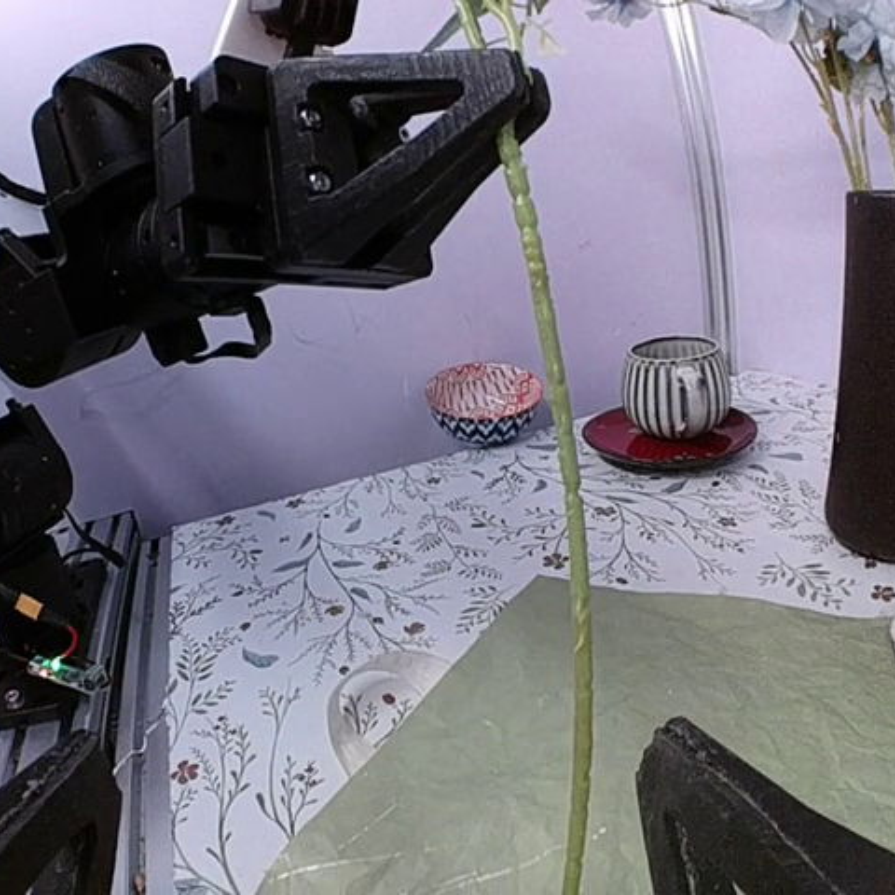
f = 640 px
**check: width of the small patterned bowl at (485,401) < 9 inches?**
yep

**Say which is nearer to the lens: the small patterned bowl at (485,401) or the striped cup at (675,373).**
Of the small patterned bowl at (485,401) and the striped cup at (675,373), nearest the camera position is the striped cup.

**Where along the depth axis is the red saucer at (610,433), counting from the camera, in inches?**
Along the camera's viewing axis, the red saucer at (610,433) is 21.3 inches out.

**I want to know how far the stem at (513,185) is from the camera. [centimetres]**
In camera coordinates, the stem at (513,185) has a depth of 14.9 centimetres.

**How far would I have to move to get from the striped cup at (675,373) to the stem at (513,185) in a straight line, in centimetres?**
The segment joining the striped cup at (675,373) and the stem at (513,185) has a length of 38.8 centimetres.

